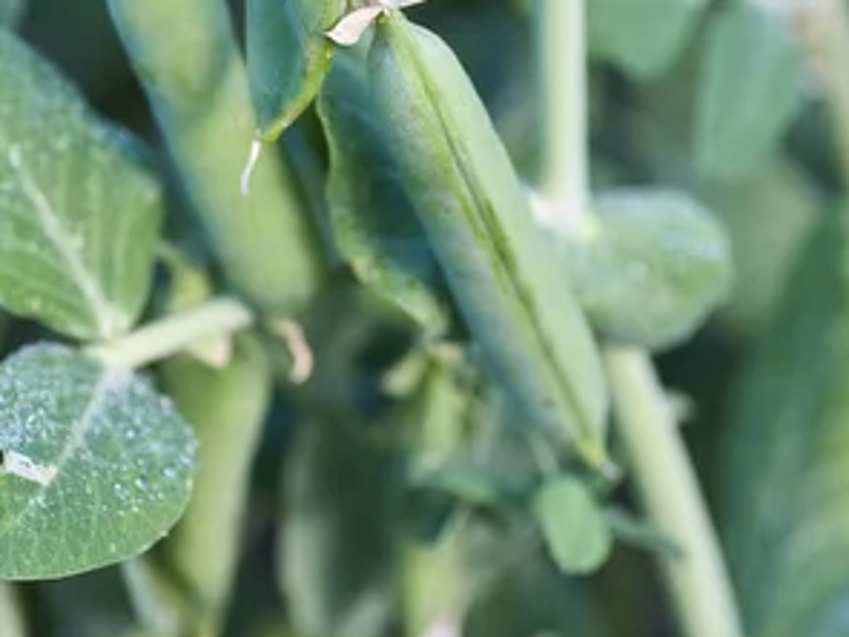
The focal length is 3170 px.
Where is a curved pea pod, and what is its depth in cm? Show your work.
Pixel: (486, 233)
Edges: (382, 21), (595, 463)
Size in the image = sqrt((595 - 382)^2 + (463 - 21)^2) = 491 px
Physical size ≈ 6.8 cm
Distance from the camera = focal length * physical size / size in the image = 3170 * 6.8 / 491 = 43.9 cm
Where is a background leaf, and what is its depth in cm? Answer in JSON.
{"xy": [830, 443], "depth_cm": 57.2}
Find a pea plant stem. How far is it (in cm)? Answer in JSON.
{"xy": [572, 196], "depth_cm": 49.8}
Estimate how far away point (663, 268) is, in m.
0.494
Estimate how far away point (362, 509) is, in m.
0.543
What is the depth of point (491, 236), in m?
0.441
